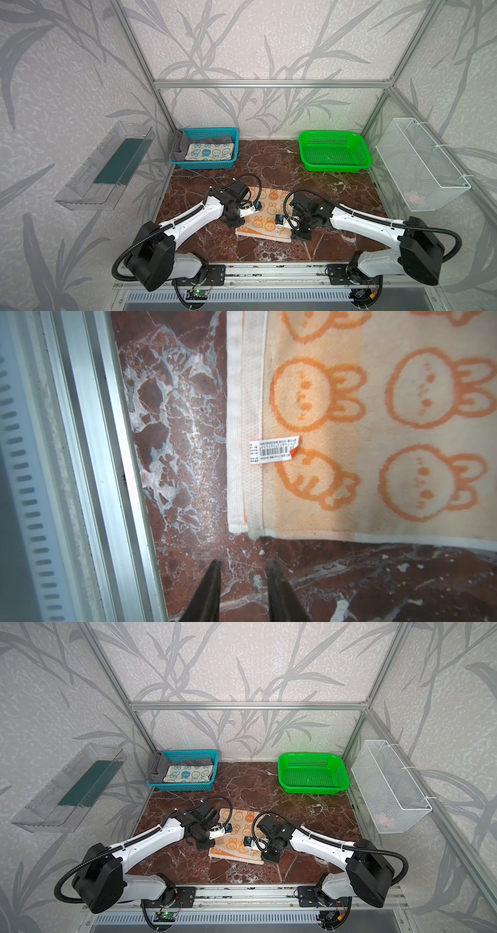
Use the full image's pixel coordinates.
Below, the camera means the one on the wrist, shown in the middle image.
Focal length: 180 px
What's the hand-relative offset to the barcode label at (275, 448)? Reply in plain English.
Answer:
Head 2.7 centimetres right, 3.8 centimetres up and 6.7 centimetres forward.
